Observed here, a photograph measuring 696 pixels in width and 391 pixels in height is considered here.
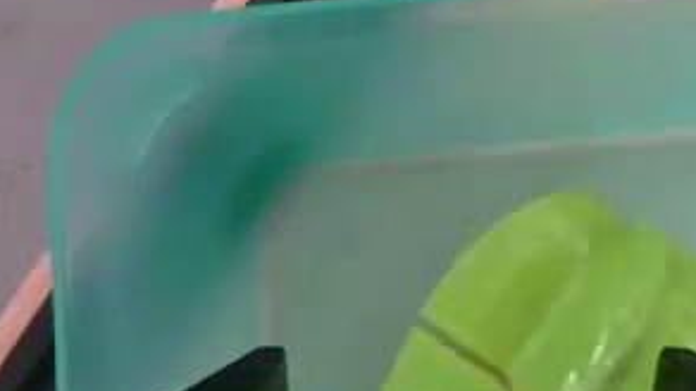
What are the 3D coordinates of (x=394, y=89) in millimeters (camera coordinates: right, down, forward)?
(8, -19, 138)

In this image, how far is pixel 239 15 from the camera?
10.9cm

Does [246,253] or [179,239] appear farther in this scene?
[246,253]

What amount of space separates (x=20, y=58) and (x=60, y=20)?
3.07 inches

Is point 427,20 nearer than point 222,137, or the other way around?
point 427,20

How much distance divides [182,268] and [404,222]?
47 millimetres

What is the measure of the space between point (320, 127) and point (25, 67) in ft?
3.501

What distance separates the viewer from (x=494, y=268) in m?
0.123

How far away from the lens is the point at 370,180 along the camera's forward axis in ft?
0.550

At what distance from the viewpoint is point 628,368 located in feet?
0.363

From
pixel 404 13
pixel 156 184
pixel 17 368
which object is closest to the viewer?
pixel 404 13

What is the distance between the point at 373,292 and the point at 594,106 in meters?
0.059

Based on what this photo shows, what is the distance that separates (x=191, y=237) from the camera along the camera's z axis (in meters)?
0.148

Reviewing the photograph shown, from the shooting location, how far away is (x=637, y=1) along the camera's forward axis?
105mm

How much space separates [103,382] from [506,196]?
0.283ft

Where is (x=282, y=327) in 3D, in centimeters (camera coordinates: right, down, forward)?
(-1.4, 2.9, 16.6)

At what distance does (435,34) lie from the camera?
0.377 ft

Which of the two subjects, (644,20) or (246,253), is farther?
(246,253)

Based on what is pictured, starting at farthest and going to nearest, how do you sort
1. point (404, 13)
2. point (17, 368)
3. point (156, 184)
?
point (17, 368)
point (156, 184)
point (404, 13)

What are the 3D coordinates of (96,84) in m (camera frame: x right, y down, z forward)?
(-0.035, -0.015, 0.111)

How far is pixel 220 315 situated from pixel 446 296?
0.059 m

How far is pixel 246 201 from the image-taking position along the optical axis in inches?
6.45

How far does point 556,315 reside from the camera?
0.373 feet
